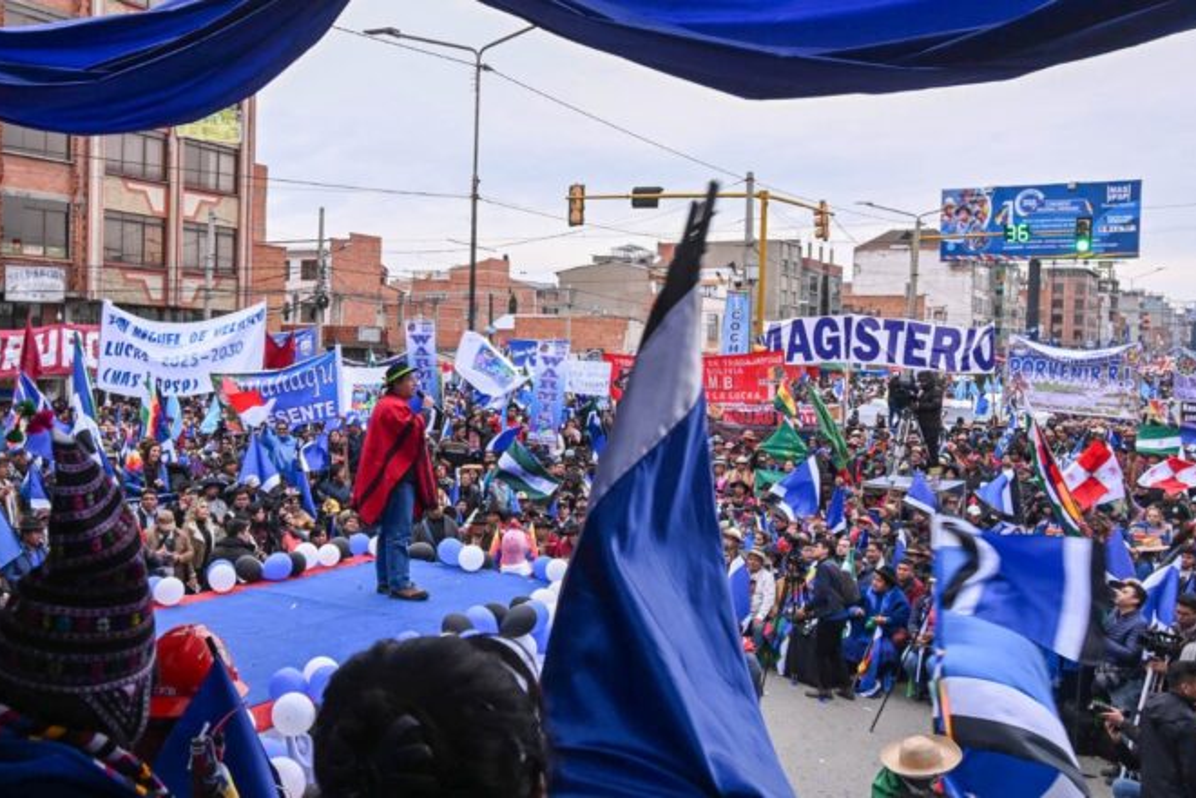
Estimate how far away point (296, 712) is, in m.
5.531
